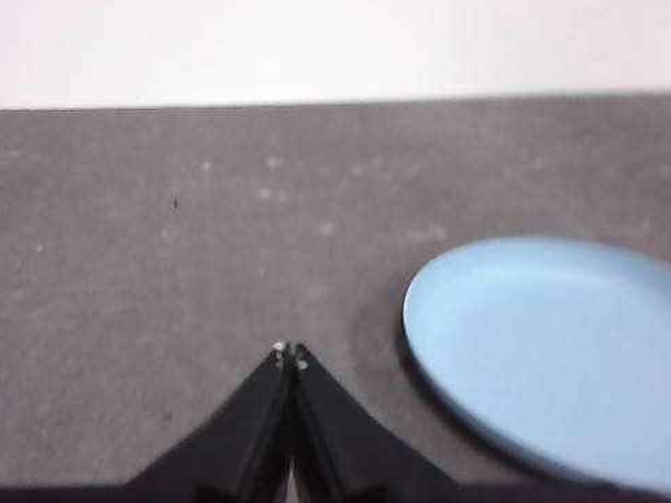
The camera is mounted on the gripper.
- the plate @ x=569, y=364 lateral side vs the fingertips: Right
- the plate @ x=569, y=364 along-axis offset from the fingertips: 18.2 cm
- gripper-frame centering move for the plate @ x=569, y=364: Right: 15.2 cm, down: 11.2 cm
